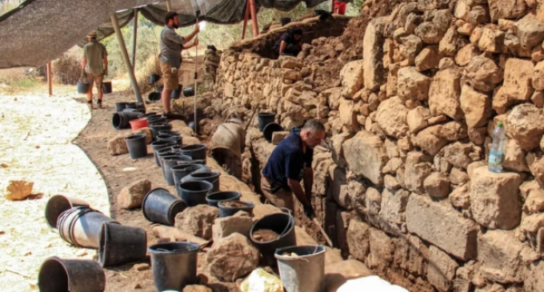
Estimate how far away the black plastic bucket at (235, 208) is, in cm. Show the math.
Edge pixels: (218, 208), (254, 206)
Actual size ≈ 29.4 cm
Apparent size = √((254 − 218)² + (208 − 206)²) = 36 px
Focal length ≈ 550 px
Depth = focal length × actual size ÷ apparent size = 550 × 29.4 ÷ 36 = 449.2 cm
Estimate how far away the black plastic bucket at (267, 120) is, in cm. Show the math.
Edge pixels: (262, 112), (262, 131)
Actual size ≈ 29.5 cm
Apparent size = 131 − 112 = 19 px
Depth = focal length × actual size ÷ apparent size = 550 × 29.5 ÷ 19 = 853.9 cm
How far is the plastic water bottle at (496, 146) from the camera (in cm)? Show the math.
Edge pixels: (500, 121), (494, 172)
Actual size ≈ 31.5 cm
Apparent size = √((500 − 494)² + (172 − 121)²) = 51 px
Depth = focal length × actual size ÷ apparent size = 550 × 31.5 ÷ 51 = 339.7 cm
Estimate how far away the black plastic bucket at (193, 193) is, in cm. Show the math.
Edge pixels: (178, 192), (212, 192)
Actual size ≈ 32.7 cm
Apparent size = 212 − 178 = 34 px
Depth = focal length × actual size ÷ apparent size = 550 × 32.7 ÷ 34 = 529.0 cm
